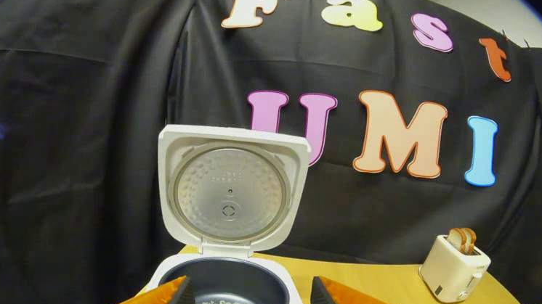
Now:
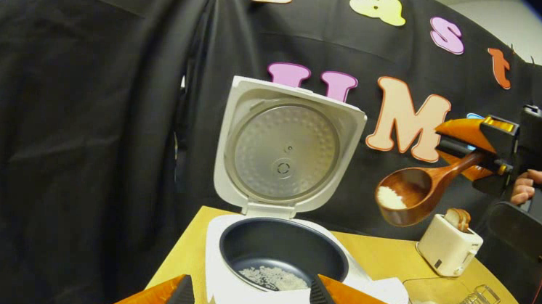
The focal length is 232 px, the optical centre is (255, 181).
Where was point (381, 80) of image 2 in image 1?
[362, 95]
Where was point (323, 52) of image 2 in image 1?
[299, 73]
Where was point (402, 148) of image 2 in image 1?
[396, 167]
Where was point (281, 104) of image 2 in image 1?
[211, 148]
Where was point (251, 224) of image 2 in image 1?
[199, 264]
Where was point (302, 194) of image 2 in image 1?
[256, 233]
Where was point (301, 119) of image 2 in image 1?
[236, 161]
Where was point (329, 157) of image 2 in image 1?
[276, 195]
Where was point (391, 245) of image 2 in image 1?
[390, 271]
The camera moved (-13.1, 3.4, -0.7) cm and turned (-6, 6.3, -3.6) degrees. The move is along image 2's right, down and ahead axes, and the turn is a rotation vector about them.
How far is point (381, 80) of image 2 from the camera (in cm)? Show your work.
In image 1: (362, 95)
Lens distortion: too large to triangulate
Depth by eye ≈ 61.6 cm
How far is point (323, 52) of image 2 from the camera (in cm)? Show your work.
In image 1: (299, 73)
Lens distortion: too large to triangulate
Depth by eye ≈ 64.3 cm
